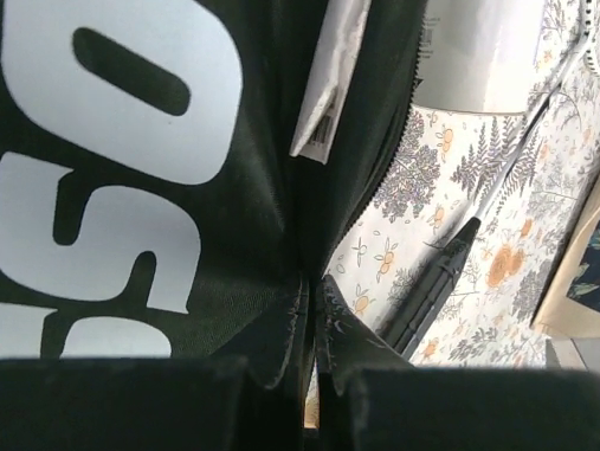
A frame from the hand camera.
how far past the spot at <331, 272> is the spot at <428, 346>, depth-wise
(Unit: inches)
About 4.8 in further away.

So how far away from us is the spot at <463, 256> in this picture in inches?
13.7 in, roughly.

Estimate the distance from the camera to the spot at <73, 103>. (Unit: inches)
Around 5.6 in.

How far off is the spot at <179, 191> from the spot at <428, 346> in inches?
Roughly 12.1 in in a straight line.

